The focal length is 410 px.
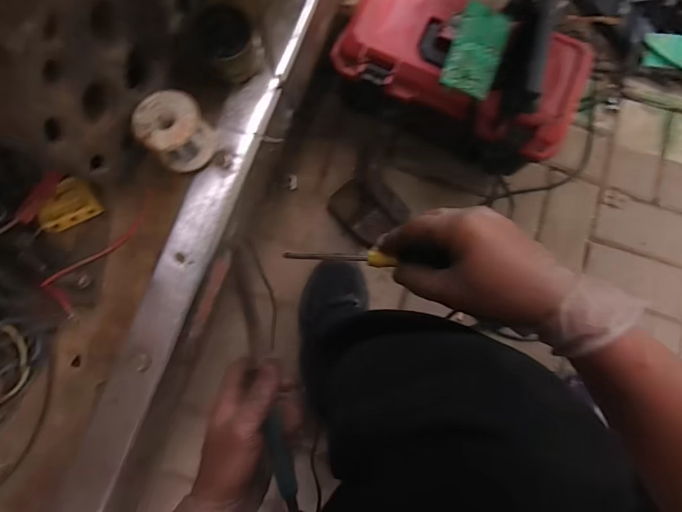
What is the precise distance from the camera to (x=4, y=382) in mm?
367

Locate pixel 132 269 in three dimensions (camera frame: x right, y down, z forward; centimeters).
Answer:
(-19.4, 1.2, 38.6)

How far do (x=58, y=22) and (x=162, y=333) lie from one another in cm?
25.1

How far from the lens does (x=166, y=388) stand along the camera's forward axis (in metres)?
0.40

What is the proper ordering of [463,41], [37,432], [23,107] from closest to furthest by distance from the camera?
1. [23,107]
2. [37,432]
3. [463,41]

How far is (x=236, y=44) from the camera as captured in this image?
15.18 inches

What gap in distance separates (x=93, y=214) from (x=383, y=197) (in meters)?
0.45

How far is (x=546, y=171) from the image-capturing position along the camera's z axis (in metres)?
0.74

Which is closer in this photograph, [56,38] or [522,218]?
[56,38]

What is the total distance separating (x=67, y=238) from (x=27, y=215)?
0.116 ft

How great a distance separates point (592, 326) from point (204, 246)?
32.6 cm

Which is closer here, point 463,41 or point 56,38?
point 56,38

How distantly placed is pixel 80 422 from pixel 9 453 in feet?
0.20

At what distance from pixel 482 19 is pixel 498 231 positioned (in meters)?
0.41

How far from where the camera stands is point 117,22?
0.31 m

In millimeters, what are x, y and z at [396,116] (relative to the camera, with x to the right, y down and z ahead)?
(96, -243, 710)

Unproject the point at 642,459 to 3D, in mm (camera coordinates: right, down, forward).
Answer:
(190, 128, 253)

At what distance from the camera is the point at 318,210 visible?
0.73m

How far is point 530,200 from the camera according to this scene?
74.9 centimetres

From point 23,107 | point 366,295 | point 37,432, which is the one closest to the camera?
point 23,107

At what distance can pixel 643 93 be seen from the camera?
0.79m

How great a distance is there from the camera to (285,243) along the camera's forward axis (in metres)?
0.71

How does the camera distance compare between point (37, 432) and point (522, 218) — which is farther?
point (522, 218)
